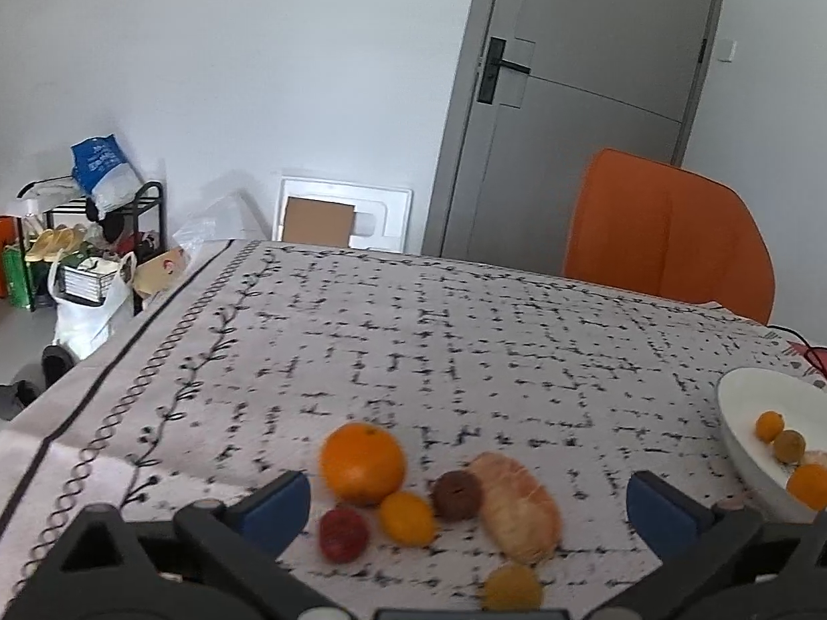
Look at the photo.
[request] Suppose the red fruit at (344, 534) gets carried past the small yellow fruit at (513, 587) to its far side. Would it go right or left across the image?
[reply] Right.
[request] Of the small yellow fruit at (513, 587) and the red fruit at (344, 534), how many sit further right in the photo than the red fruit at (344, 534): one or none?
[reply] One.
